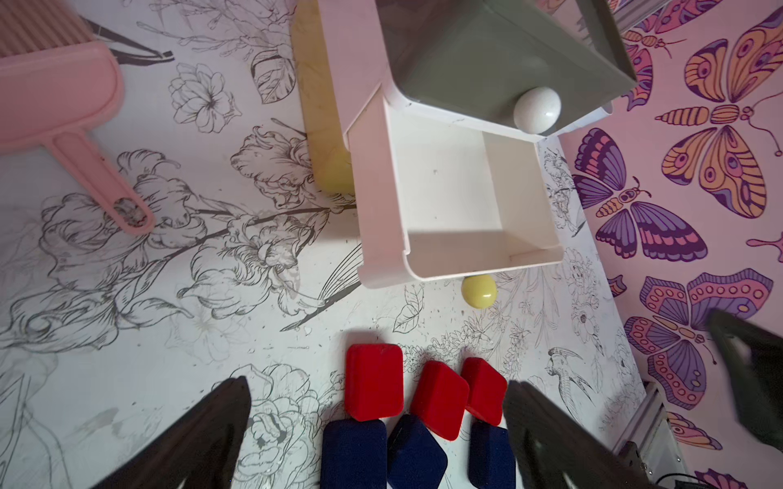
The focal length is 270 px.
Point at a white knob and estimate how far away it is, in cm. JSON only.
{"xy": [536, 111], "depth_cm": 18.7}
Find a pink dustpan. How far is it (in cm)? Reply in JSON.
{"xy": [54, 84], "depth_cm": 19.2}
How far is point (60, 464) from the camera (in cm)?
15.9
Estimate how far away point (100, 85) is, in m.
0.206
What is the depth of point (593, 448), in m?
0.067
